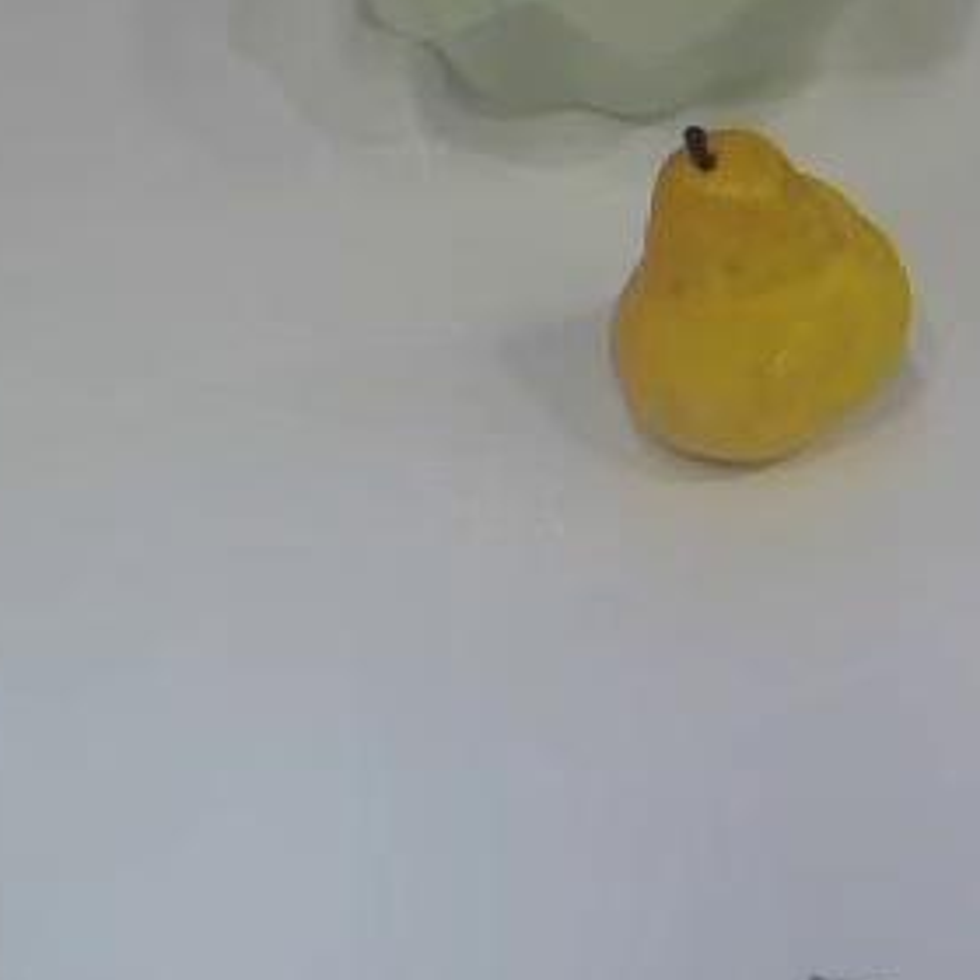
Which is at a greater distance from the camera, the green plate or the yellow pear? green plate
Give your best guess for how wide the yellow pear is. Measure in metres. Digits only. 0.072
